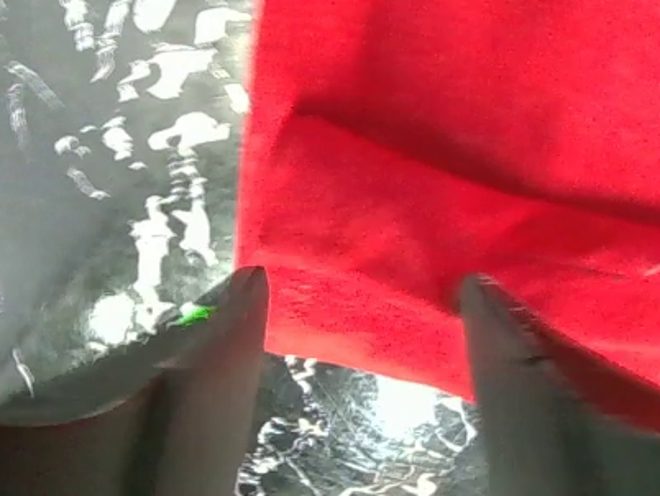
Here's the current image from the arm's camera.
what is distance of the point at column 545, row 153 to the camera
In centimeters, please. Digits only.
15.8
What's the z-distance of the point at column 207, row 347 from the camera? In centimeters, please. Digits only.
9.7
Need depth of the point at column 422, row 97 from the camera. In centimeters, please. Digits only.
15.6
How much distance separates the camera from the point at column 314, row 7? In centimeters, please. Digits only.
14.9
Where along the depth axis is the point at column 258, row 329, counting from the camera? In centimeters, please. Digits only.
13.0
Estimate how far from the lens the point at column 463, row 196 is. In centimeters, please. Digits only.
16.9
